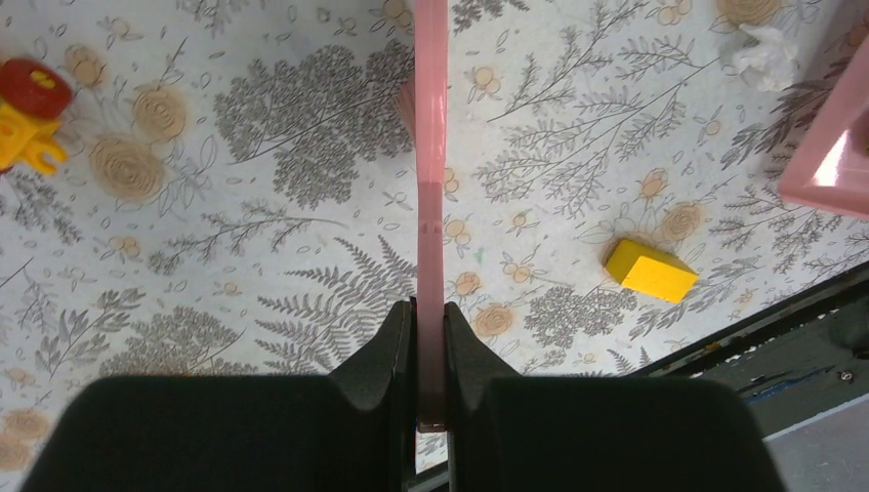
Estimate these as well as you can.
| fingertip distance (the thin pink brush at pixel <426, 128>) | 6.1 cm |
| gripper-closest of the pink dustpan at pixel <825, 179> and the yellow brick at pixel <644, 269> | the yellow brick |
